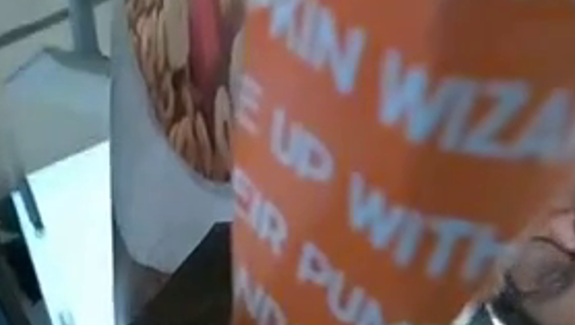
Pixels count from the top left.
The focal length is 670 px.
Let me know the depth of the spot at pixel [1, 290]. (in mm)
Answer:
About 590 millimeters
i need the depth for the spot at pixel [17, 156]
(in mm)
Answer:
About 2577 millimeters
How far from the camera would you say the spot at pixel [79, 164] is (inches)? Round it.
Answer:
About 101 inches
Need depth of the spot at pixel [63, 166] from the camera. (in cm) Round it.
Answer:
About 258 centimeters
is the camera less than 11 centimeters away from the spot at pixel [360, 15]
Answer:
Yes
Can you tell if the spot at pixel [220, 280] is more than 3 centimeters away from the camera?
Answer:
Yes
